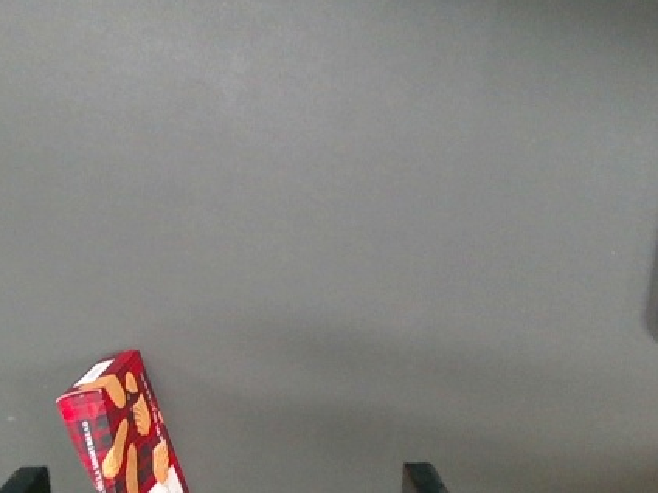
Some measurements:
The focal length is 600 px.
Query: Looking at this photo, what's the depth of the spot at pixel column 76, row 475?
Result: The range from the camera to the spot at pixel column 76, row 475 is 0.586 m.
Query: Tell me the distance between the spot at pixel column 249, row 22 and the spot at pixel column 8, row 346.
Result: Measured point to point, the spot at pixel column 249, row 22 and the spot at pixel column 8, row 346 are 0.388 m apart.
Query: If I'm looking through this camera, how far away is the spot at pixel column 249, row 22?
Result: The z-distance from the camera to the spot at pixel column 249, row 22 is 0.536 m.
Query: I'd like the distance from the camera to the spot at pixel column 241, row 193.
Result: The picture puts the spot at pixel column 241, row 193 at a depth of 0.554 m.
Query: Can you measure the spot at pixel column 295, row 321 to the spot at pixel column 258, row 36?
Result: The spot at pixel column 258, row 36 lies at a distance from the spot at pixel column 295, row 321 of about 0.262 m.
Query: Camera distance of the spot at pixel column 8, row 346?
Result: The depth of the spot at pixel column 8, row 346 is 0.566 m.
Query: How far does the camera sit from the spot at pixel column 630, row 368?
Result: From the lens, the spot at pixel column 630, row 368 is about 0.589 m away.
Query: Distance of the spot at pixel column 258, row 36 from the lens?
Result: The camera depth at the spot at pixel column 258, row 36 is 0.538 m.
